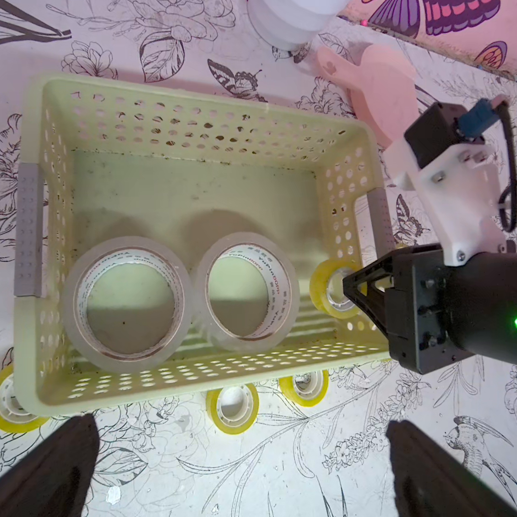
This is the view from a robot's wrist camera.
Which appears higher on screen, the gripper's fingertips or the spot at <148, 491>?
The gripper's fingertips are higher in the picture.
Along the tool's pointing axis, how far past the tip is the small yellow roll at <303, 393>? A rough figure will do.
Approximately 16 cm.
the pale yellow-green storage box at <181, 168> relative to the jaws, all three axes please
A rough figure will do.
You'd move 6 cm to the left, 2 cm up and 26 cm forward.
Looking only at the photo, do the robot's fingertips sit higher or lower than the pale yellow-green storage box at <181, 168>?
In the photo, the robot's fingertips appear lower than the pale yellow-green storage box at <181, 168>.
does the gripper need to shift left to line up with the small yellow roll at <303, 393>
Nope
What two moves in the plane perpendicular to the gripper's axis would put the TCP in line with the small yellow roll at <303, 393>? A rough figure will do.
The alignment correction needed for the small yellow roll at <303, 393> in the tool frame is 6 cm to the right and 16 cm down.
